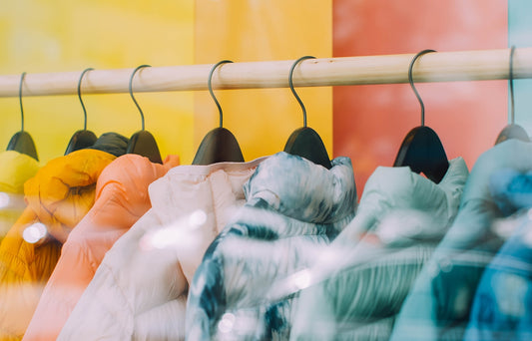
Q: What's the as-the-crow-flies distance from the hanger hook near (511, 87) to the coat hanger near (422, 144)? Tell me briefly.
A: The distance from the hanger hook near (511, 87) to the coat hanger near (422, 144) is 14.2 centimetres.
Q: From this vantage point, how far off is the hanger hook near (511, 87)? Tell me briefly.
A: In camera coordinates, the hanger hook near (511, 87) has a depth of 99.3 centimetres.
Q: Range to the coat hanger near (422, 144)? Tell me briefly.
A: From where the picture was taken, the coat hanger near (422, 144) is about 99.8 centimetres away.
